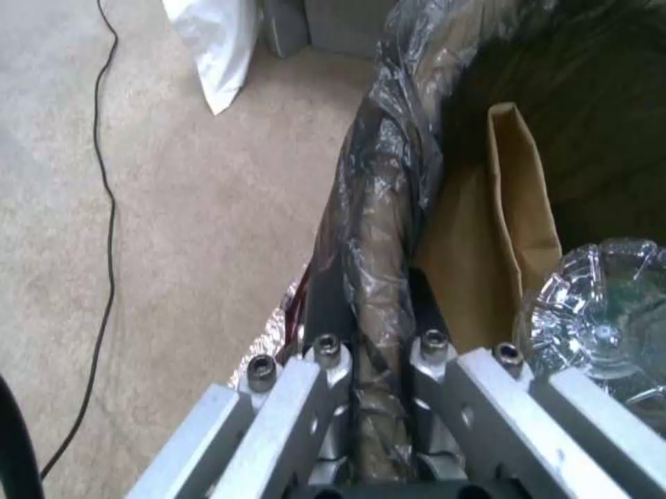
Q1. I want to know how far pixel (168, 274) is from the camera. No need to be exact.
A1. 60 cm

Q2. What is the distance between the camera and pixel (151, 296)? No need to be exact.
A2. 58 cm

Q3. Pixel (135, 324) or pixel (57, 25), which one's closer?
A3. Pixel (135, 324)

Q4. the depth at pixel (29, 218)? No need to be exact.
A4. 67 cm

